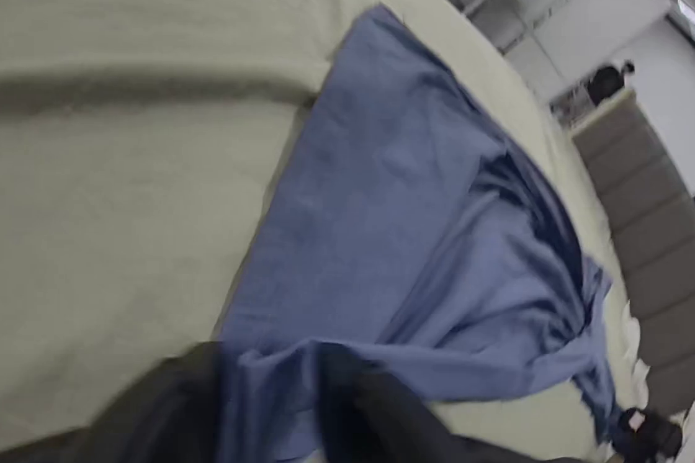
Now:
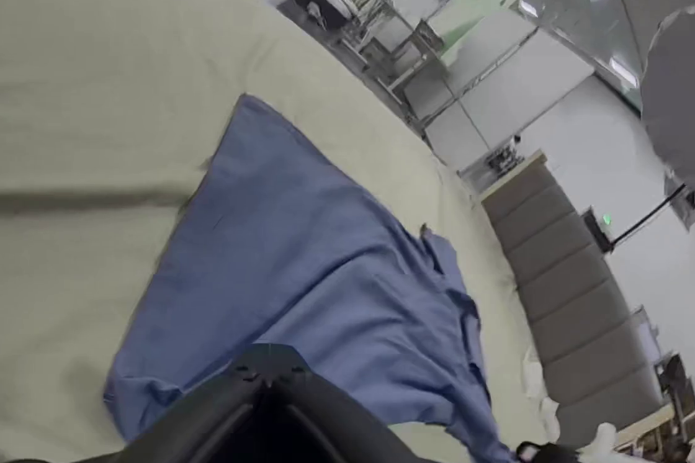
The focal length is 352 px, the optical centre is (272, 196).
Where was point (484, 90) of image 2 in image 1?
[557, 23]
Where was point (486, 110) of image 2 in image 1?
[561, 43]
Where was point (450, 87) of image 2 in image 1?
[522, 18]
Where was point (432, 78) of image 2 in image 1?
[502, 8]
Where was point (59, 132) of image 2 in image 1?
[112, 10]
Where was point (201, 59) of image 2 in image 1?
out of view
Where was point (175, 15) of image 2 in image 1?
out of view
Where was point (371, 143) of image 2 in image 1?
[476, 63]
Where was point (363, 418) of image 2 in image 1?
on the gripper
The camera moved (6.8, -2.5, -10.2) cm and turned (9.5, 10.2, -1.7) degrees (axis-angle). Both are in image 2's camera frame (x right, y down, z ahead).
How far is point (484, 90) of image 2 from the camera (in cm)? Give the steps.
Match in image 1: (557, 23)
Lens distortion: too large to triangulate
Depth ≈ 311.5 cm
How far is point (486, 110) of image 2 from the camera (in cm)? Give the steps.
Match in image 1: (561, 43)
Lens distortion: too large to triangulate
Depth ≈ 298.7 cm
